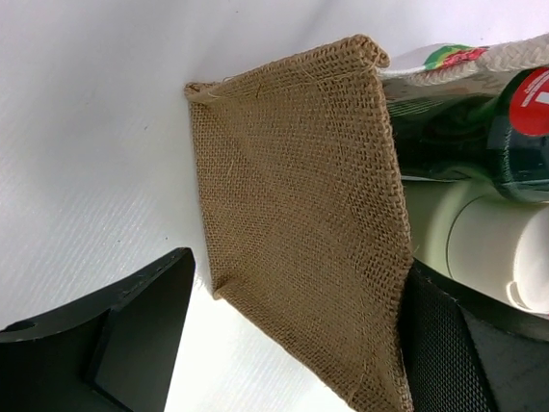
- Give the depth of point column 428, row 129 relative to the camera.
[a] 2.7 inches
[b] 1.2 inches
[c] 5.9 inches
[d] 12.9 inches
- c
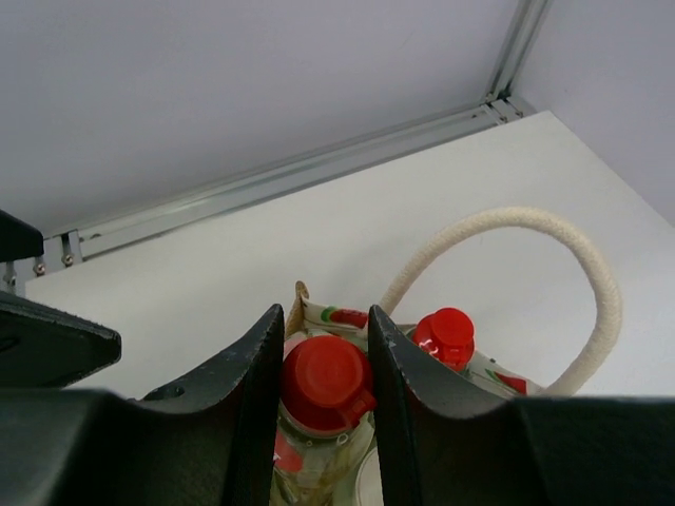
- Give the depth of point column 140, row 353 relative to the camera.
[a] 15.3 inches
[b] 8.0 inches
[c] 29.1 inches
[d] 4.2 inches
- a
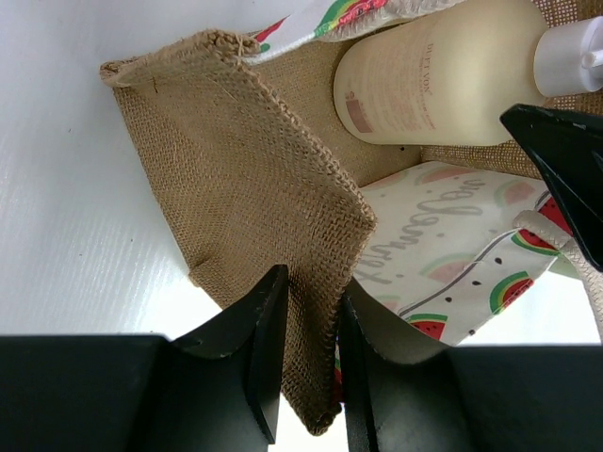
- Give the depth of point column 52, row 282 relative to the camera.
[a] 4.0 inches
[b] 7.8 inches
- b
